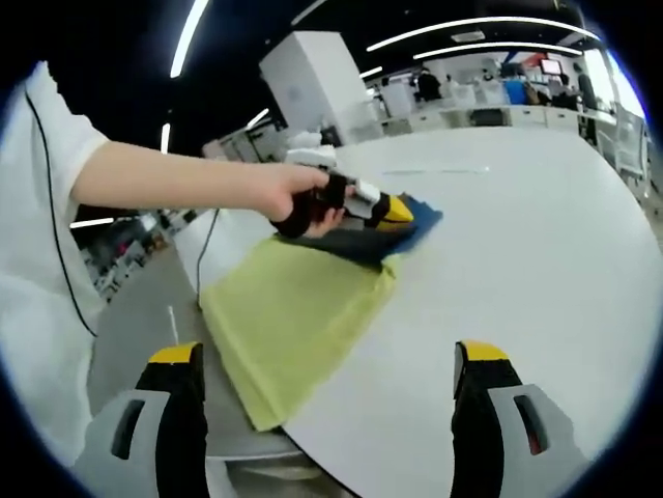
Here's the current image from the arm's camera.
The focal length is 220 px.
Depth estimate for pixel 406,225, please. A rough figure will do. 298mm
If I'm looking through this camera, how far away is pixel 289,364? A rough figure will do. 213mm
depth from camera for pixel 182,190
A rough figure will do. 177mm
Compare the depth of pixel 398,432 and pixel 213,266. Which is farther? pixel 213,266
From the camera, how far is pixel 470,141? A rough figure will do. 580mm
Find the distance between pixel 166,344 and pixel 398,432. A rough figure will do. 438mm
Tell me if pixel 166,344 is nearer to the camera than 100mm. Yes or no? no
